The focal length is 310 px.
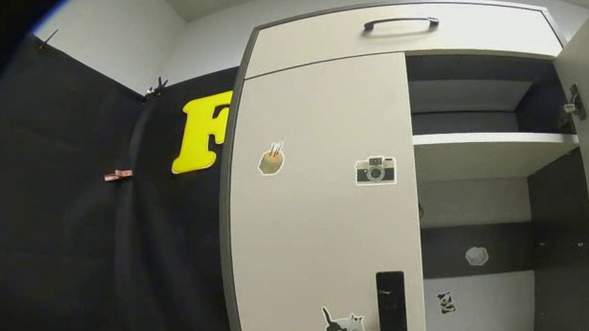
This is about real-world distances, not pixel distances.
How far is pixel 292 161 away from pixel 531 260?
0.537m

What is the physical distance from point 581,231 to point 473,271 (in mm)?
284

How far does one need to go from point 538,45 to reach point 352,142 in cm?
34.6

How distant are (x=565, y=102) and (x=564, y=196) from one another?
179 mm

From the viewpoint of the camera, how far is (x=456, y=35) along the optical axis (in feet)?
1.260

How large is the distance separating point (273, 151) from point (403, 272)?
245mm

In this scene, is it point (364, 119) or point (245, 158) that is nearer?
point (364, 119)

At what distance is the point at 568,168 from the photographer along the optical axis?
32.1 cm

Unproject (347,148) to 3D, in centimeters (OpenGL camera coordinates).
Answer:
(6.5, 2.5, -37.8)

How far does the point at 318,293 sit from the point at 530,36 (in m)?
0.536

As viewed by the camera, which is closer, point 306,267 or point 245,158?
point 306,267

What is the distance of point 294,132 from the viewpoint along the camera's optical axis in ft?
1.367

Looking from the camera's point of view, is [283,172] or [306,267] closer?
[306,267]

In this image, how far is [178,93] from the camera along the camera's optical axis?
1109 mm

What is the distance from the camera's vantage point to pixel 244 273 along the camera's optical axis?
38.3 centimetres

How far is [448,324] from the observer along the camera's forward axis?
49.1cm

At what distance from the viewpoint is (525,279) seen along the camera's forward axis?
45.1cm

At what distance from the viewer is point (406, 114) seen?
1.185ft

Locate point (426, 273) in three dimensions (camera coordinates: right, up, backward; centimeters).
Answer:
(26.7, -25.2, -54.5)

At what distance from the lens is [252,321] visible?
361 mm

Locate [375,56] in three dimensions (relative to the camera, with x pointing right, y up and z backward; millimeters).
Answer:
(100, 187, -414)
